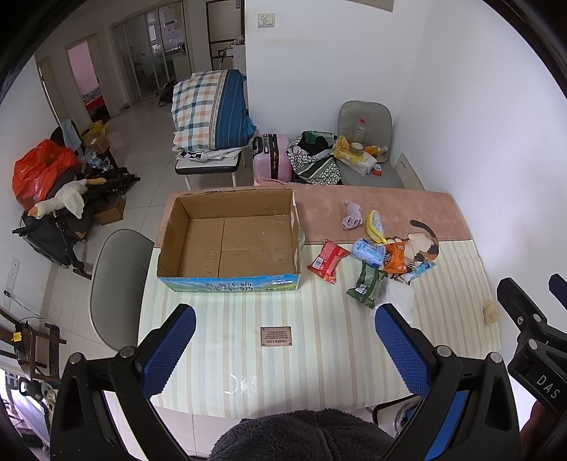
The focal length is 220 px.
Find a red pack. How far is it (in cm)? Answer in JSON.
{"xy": [327, 260], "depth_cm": 57.8}
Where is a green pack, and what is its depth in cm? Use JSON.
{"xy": [365, 285], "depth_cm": 53.5}
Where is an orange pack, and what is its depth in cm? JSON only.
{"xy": [396, 256], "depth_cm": 58.0}
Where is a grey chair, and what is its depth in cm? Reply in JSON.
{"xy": [117, 283], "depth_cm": 47.7}
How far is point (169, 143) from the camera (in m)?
2.115
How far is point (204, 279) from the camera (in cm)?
45.2
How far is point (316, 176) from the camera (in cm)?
127.0
